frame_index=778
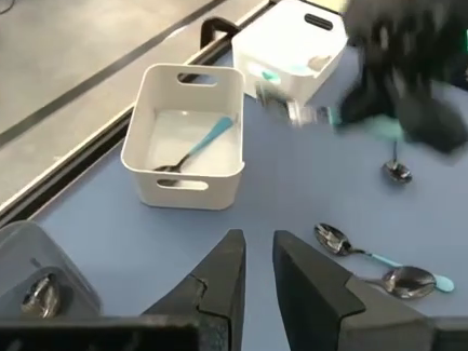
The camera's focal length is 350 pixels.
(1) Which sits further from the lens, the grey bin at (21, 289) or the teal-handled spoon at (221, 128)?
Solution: teal-handled spoon
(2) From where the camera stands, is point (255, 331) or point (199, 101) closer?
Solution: point (255, 331)
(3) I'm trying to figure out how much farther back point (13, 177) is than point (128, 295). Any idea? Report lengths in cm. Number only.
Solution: 109.4
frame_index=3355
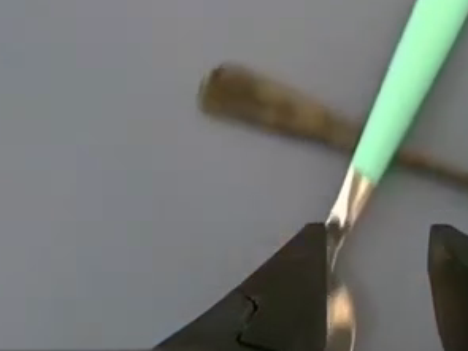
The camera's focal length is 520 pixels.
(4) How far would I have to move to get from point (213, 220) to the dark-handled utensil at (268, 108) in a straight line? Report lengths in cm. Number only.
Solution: 3.8
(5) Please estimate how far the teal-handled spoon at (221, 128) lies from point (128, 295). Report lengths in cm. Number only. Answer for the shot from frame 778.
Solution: 27.2
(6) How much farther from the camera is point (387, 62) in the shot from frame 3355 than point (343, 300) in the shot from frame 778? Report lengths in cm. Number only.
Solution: 10.3
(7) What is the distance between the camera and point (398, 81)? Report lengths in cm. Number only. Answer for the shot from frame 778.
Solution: 28.4
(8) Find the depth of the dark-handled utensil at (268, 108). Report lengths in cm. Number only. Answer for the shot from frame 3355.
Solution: 16.2
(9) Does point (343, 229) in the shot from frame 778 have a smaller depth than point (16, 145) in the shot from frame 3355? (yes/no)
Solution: no
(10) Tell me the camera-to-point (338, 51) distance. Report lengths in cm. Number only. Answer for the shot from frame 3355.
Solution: 16.6
